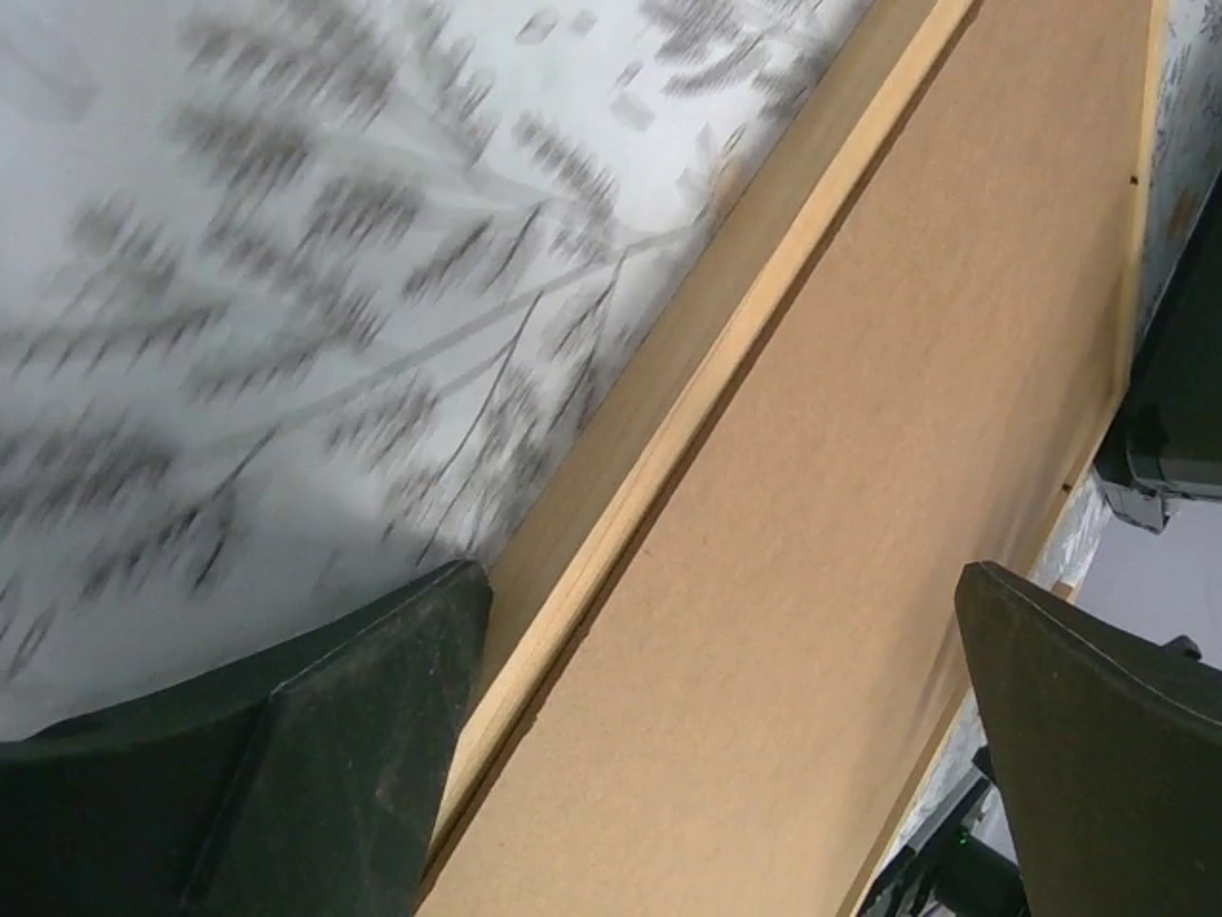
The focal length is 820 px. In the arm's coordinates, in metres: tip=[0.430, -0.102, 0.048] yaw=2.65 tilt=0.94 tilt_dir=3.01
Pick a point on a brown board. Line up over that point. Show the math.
Brown board: pixel (699, 784)
Where the gripper would land: (630, 522)
Gap right in the image ≈ 0.020 m
Gap up in the image ≈ -0.106 m
Image right, in the arm's axes = (cos(yaw), sin(yaw)) = (cos(2.65), sin(2.65)) = (-0.882, 0.472)
Image up, in the arm's axes = (-sin(yaw), cos(yaw)) = (-0.472, -0.882)
Move = gap right × image right + gap up × image up = 0.020 × (-0.882, 0.472) + (-0.106) × (-0.472, -0.882) = (0.032, 0.103) m
Goal = tip + move = (0.430, -0.102) + (0.032, 0.103) = (0.462, 0.001) m
Distance to move = √(0.032² + 0.103²) = 0.108 m
Lined up before moving (within 0.02 m)? 0.108 ≥ 0.02, so no
